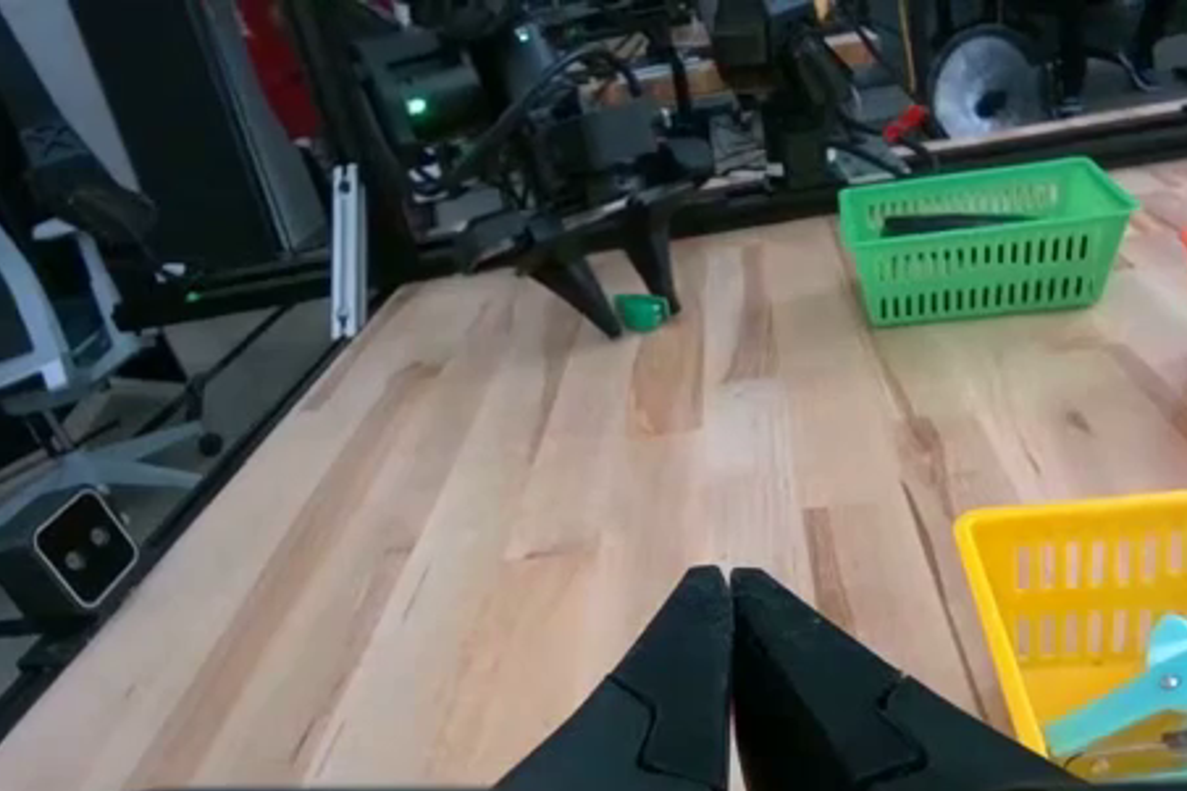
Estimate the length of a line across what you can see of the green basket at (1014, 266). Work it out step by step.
Real span: about 13.9 cm
Edges: (853, 260), (1124, 225)
Span in pixels = sqrt((1124 - 853)^2 + (260 - 225)^2) = 273 px
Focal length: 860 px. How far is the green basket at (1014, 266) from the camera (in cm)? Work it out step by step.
Distance from the camera = focal length * real span / span in pixels = 860 * 13.9 / 273 = 43.8 cm
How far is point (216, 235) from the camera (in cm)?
349.4
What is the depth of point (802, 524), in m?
0.36
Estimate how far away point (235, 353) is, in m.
2.84
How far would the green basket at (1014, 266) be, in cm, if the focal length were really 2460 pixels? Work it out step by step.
Distance from the camera = focal length * real span / span in pixels = 2460 * 13.9 / 273 = 125.3 cm
